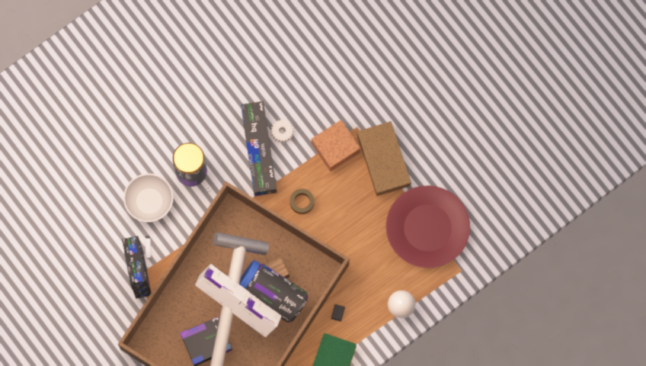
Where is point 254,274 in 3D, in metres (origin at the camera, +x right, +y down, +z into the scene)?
(-0.139, 0.183, 4.928)

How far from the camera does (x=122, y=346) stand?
493.5 cm

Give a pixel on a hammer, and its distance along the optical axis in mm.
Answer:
[235,276], 4925 mm

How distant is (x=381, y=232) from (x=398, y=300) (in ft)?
0.542

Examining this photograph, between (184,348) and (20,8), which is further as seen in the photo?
(20,8)

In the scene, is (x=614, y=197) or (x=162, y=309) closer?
(x=162, y=309)

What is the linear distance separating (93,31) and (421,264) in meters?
0.850

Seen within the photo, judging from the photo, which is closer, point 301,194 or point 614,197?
point 301,194

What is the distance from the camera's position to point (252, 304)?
4.916m

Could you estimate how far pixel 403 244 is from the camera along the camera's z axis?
198.90 inches

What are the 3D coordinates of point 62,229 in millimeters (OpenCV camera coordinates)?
(-538, 95, 5066)

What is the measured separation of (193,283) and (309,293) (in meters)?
0.241

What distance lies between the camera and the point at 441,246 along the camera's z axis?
5.058 metres

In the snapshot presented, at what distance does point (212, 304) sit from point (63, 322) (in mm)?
308

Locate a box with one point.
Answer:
(202,341)

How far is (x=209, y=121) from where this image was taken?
5.119 metres

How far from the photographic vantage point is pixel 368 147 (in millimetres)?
5074

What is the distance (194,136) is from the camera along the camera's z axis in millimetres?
5112

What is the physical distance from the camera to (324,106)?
5.128 metres
